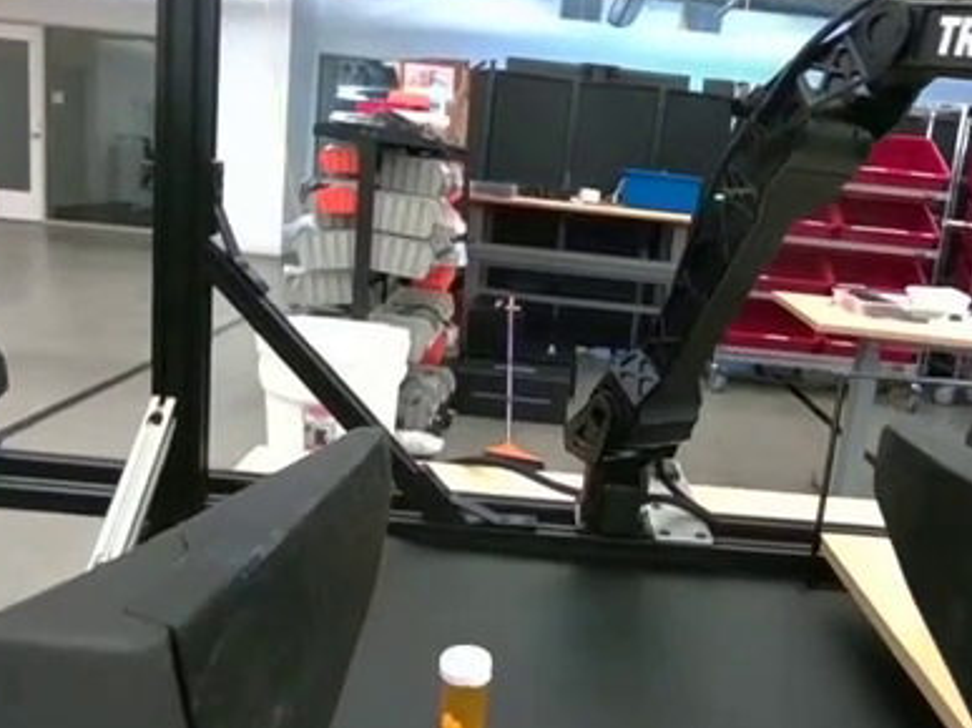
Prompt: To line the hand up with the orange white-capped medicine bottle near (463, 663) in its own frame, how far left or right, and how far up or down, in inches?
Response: You'd move 2.2in to the left and 10.0in down.

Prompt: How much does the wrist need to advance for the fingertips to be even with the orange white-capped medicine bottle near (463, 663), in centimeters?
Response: Around 22.8cm to go.

